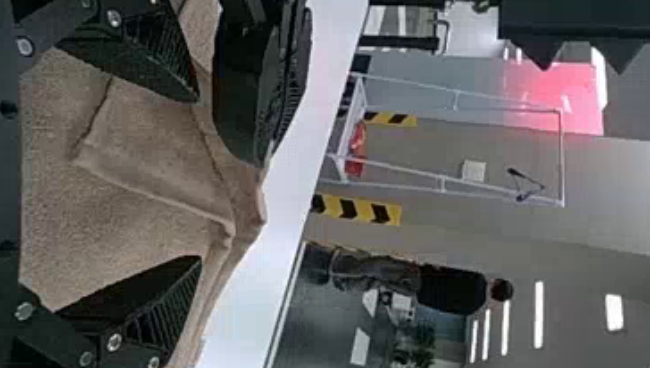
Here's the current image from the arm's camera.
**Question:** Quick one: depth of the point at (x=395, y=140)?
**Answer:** 236.1 cm

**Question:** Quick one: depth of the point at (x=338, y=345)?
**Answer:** 511.3 cm

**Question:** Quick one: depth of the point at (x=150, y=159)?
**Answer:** 25.4 cm

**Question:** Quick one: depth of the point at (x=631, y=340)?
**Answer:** 310.1 cm

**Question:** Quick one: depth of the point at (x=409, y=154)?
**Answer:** 229.9 cm

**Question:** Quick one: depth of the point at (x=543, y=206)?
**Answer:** 198.5 cm

